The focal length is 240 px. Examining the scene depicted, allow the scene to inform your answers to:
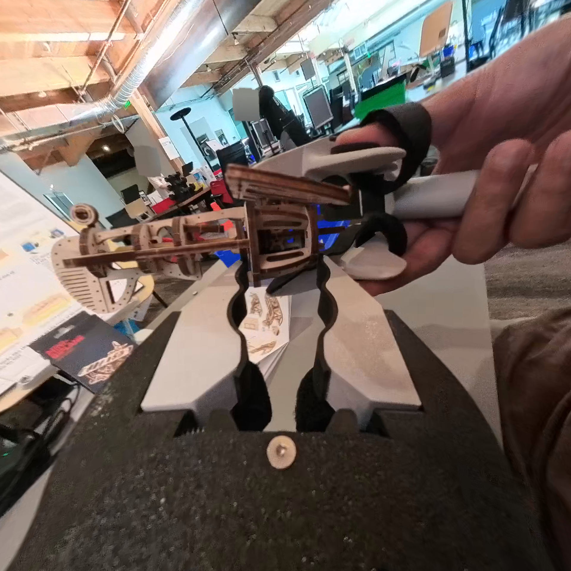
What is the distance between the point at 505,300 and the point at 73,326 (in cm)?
142.6

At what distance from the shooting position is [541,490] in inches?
6.99

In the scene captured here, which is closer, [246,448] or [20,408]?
[246,448]

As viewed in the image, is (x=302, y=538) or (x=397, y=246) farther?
(x=397, y=246)

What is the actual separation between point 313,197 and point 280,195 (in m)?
0.015

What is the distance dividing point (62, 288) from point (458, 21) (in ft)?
10.490

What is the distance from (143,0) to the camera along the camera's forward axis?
3531 millimetres

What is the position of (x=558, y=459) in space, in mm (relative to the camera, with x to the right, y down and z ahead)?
(207, 131, 181)

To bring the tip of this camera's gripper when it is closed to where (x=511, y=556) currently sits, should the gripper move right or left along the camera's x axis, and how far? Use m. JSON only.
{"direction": "right", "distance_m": 0.037}

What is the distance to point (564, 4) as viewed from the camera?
2.820 m

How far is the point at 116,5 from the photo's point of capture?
352.3cm

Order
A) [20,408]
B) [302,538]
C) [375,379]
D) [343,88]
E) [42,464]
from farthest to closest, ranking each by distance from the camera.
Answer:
1. [343,88]
2. [20,408]
3. [42,464]
4. [375,379]
5. [302,538]

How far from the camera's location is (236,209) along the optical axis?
12.0 centimetres

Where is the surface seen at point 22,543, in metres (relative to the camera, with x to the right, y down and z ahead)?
(-0.046, 0.046, 0.042)

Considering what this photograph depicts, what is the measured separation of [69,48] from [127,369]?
620.0 cm

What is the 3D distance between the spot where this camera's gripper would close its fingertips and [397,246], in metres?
0.074

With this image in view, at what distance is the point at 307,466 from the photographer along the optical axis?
1.88 inches

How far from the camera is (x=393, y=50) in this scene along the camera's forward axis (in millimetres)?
4039

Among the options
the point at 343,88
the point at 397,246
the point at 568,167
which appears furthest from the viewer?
the point at 343,88

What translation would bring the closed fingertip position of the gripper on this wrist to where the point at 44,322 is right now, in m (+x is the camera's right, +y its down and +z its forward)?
(-0.432, 0.080, 0.277)

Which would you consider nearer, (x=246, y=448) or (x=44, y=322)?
(x=246, y=448)

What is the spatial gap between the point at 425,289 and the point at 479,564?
358mm

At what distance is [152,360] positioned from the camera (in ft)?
0.242

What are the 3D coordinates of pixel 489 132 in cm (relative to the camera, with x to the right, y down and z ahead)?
(10.6, -8.0, 12.5)

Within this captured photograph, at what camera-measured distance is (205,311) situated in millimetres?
94

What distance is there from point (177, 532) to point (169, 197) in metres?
3.212

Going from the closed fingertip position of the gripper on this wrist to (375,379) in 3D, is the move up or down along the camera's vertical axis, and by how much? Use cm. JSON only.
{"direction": "down", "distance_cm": 4.1}
